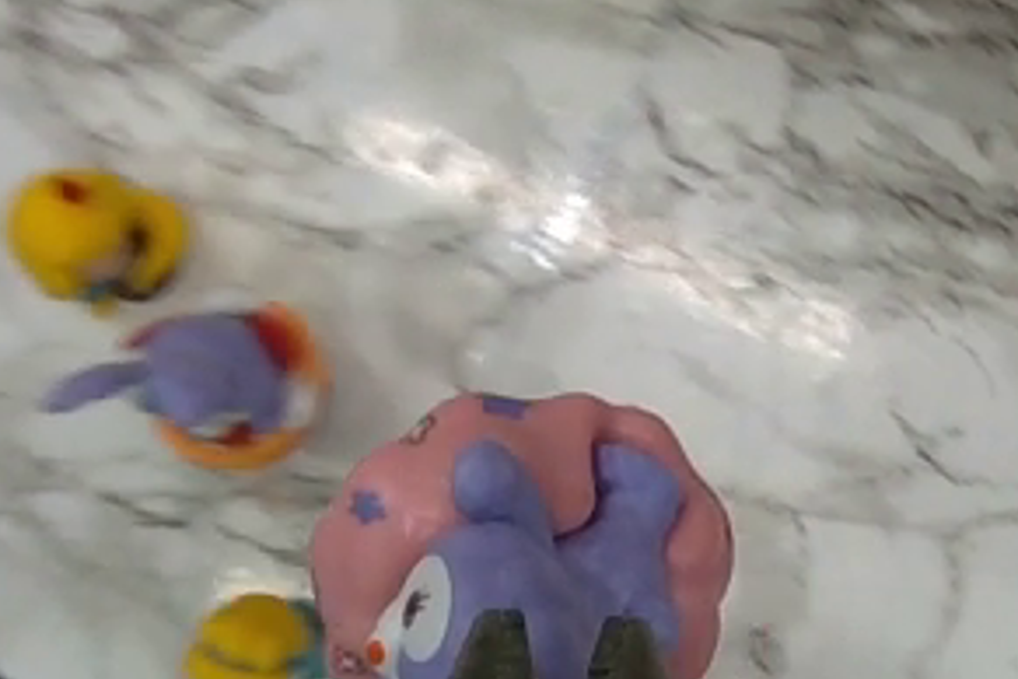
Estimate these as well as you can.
1. Ignore everything else; how wide is the yellow toy near x=99, y=243?
Roughly 5.1 cm.
2. I need the actual distance from the yellow toy near x=99, y=243 to the purple bunny near x=208, y=376, not the on-screen one.
I get 7.0 cm.
3. What's the camera's distance to the purple bunny near x=208, y=376?
33.8 cm from the camera.
4. How far does the yellow toy near x=99, y=243 lie from the point of view of this shot?
37.7 cm.
